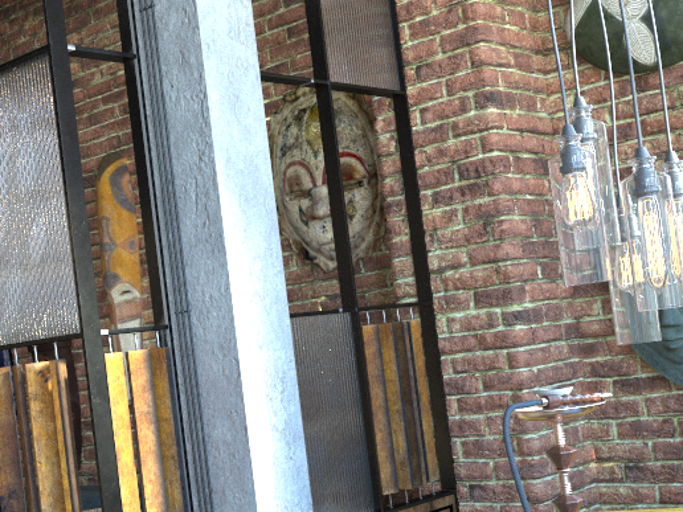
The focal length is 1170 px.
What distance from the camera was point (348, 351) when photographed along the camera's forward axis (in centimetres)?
337

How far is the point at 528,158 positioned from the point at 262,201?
120cm

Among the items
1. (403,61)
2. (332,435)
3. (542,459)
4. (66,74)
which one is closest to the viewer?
(66,74)

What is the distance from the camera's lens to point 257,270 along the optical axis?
8.99ft

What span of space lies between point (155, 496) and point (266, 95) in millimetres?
2231

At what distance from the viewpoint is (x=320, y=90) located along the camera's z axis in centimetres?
345

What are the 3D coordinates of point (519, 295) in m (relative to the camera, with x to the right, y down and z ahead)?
(0.52, 0.12, 3.55)

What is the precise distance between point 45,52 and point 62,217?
15.2 inches

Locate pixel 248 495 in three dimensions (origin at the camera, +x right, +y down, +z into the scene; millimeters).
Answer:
(-212, 548, 2640)

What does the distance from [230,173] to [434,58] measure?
120 cm

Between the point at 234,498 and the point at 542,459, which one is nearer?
the point at 234,498

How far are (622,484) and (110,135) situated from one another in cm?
270

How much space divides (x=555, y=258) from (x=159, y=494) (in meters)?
1.62

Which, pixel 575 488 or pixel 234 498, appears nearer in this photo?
pixel 234 498

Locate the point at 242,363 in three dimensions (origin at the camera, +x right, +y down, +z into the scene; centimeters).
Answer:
(-23, 25, 266)

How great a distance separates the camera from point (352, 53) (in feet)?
11.7

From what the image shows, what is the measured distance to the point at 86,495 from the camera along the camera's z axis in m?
5.01

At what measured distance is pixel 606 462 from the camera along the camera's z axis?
377 cm

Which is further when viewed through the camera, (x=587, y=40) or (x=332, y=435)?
(x=587, y=40)

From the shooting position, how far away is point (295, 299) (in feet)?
14.8

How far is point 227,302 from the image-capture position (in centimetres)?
267

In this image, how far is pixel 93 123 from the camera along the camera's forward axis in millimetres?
5218

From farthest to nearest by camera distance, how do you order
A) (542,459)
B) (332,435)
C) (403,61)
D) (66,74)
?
1. (403,61)
2. (542,459)
3. (332,435)
4. (66,74)
